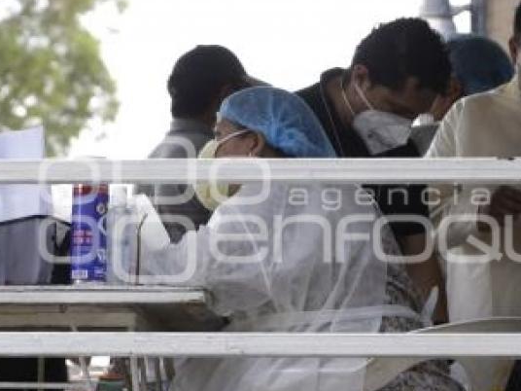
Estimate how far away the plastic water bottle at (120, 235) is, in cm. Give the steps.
Endpoints: (123, 184), (123, 285)
True span ≈ 20.7 cm
Apparent span = 285 − 184 = 101 px
Focal length ≈ 2740 px
Depth = focal length × true span ÷ apparent span = 2740 × 20.7 ÷ 101 = 561.6 cm
